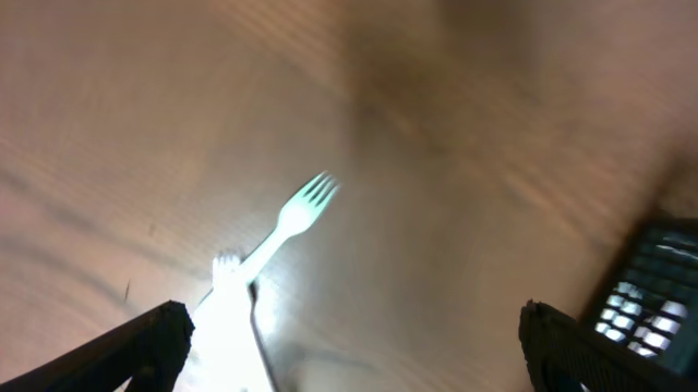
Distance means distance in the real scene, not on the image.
What's the distance between the spot at (35,184) and the spot at (99,247)? No need to be exact. Say it as you would aloud.
seven centimetres
So how far away from us is the spot at (477,296) in this picture? No need to be exact. Say it as you would aloud.
thirty centimetres
What's the z-distance of the spot at (449,156) from the camera? No need to be exact. Say it as you would aloud.
twenty-nine centimetres
Estimate how far from the lens the spot at (410,187) is. No need to be exact. Say it as you would aloud.
twenty-nine centimetres
